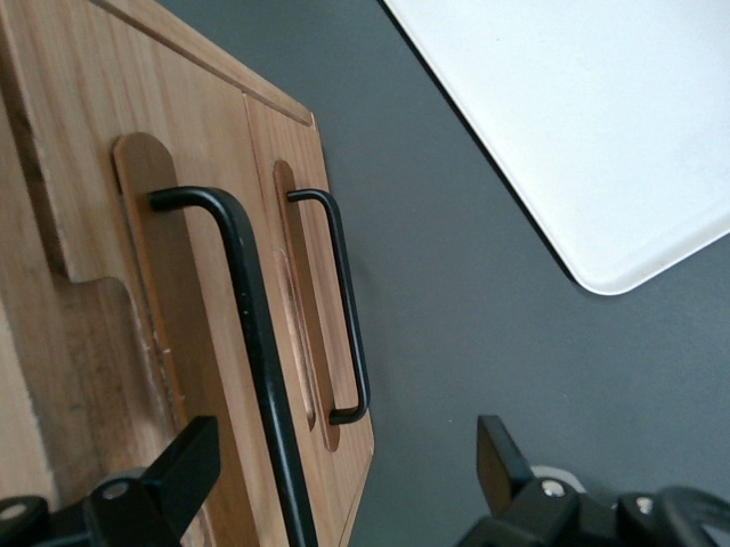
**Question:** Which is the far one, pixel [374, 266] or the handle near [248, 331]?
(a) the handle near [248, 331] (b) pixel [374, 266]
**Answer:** b

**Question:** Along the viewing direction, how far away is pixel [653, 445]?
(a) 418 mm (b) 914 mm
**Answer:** a

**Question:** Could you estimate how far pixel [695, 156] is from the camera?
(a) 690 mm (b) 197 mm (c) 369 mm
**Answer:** c

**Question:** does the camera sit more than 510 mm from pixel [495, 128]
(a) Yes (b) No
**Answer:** b

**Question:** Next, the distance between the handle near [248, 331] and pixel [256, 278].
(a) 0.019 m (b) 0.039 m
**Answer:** a

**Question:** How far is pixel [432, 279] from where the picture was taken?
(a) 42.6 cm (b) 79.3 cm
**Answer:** a

